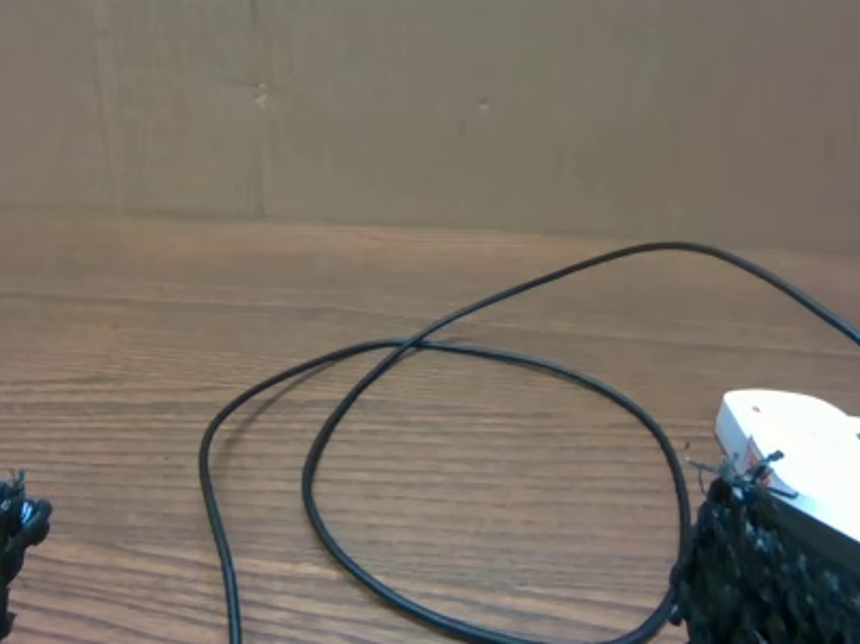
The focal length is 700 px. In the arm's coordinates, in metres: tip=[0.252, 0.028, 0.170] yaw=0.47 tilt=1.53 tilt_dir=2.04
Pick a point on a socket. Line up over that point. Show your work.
Socket: at (818, 456)
Where the gripper would land: below the picture
Gap right in the picture ~ 0.189 m
Gap up in the picture ~ 0.153 m
Picture right, in the arm's axes = (cos(yaw), sin(yaw)) = (cos(0.47), sin(0.47)) = (0.892, 0.453)
Picture up, in the arm's axes = (-sin(yaw), cos(yaw)) = (-0.453, 0.892)
Move = gap right * picture right + gap up * picture up = 0.189 * (0.892, 0.453) + 0.153 * (-0.453, 0.892) = (0.099, 0.222) m
New position = tip + move = (0.252, 0.028) + (0.099, 0.222) = (0.351, 0.250) m
Distance to move = sqrt(0.099**2 + 0.222**2) = 0.243 m
Already lined up (within 0.02 m)? 0.243 >= 0.02, so no
